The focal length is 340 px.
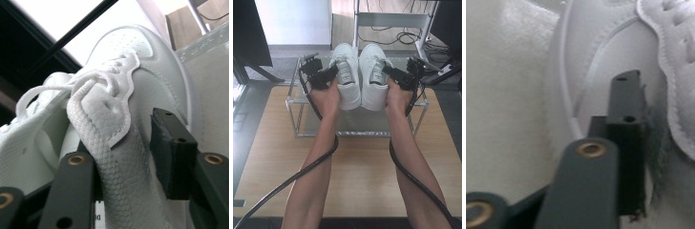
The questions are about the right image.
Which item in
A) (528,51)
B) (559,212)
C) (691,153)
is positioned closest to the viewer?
(559,212)

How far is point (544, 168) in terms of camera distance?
171mm

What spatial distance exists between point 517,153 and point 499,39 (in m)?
0.082

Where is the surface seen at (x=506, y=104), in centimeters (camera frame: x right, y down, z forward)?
(-3.8, -0.6, 19.0)

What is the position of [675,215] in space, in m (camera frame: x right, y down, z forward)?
(0.024, 0.026, 0.083)

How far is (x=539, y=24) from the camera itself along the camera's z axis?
0.792ft

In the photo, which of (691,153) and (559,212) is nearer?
(559,212)

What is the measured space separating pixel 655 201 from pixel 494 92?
0.127 metres

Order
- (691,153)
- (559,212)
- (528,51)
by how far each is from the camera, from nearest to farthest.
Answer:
(559,212) < (691,153) < (528,51)

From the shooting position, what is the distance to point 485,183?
15.7cm

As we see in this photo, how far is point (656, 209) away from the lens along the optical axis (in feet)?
0.288

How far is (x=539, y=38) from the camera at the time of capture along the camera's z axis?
23.3cm

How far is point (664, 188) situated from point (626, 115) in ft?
0.072

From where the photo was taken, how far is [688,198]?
81mm

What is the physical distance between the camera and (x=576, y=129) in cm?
13.5

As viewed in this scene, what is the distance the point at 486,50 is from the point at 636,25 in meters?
0.108

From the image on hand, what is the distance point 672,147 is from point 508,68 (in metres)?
0.140

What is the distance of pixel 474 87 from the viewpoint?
18.9 cm

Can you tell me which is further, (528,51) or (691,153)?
(528,51)

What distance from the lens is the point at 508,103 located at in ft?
0.626

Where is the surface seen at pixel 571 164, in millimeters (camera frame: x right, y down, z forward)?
(-1, 10, 72)
